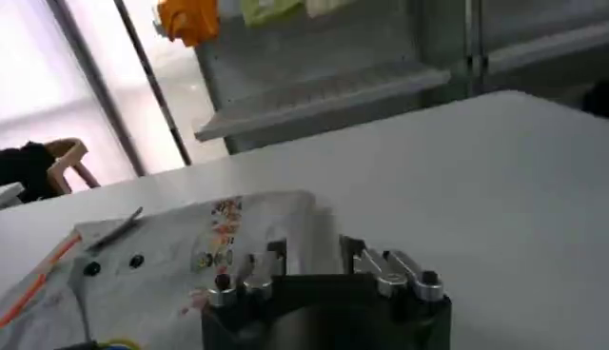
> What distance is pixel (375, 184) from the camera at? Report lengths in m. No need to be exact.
0.33 metres
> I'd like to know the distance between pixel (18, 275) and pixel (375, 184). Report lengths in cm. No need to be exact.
45 centimetres
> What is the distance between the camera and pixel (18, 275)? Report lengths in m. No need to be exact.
0.38 metres
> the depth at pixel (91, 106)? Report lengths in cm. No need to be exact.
171 centimetres
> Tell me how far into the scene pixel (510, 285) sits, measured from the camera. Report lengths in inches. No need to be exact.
7 inches
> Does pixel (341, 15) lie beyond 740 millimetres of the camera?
yes
